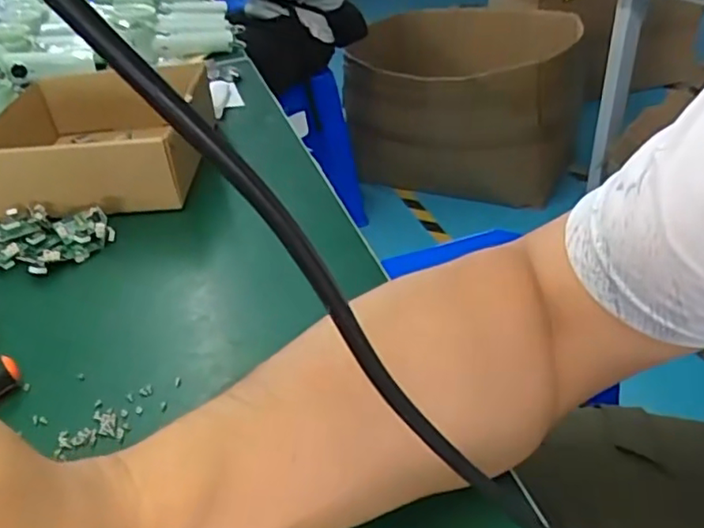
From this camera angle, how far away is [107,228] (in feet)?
1.675

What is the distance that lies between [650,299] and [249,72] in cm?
70.8

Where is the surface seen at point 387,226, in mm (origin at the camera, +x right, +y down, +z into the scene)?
(113, -120, 1959)

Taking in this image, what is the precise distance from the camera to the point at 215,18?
99.8 cm

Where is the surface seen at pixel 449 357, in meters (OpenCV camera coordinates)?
(0.041, 0.040, 0.262)

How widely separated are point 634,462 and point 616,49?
1.138 meters

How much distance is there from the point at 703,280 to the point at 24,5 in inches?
46.21

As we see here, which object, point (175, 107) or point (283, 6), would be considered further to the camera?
point (283, 6)

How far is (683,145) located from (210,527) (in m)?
0.229

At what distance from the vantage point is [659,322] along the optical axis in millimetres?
270

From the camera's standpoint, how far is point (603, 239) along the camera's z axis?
27.6cm

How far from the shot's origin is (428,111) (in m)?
1.643

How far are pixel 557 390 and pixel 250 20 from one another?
1646mm

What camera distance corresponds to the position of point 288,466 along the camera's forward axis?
0.674ft

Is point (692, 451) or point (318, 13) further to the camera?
point (318, 13)

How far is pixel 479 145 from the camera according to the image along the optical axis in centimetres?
177.5

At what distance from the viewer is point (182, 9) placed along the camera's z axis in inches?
40.81

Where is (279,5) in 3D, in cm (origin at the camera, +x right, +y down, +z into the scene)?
(-19.6, -69.3, 163.0)

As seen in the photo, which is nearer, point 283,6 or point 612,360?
point 612,360

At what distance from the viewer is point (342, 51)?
180.1cm

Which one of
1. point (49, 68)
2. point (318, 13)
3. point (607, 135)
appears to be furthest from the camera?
point (318, 13)

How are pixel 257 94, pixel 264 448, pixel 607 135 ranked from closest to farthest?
pixel 264 448 → pixel 257 94 → pixel 607 135

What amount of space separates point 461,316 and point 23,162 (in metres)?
0.421
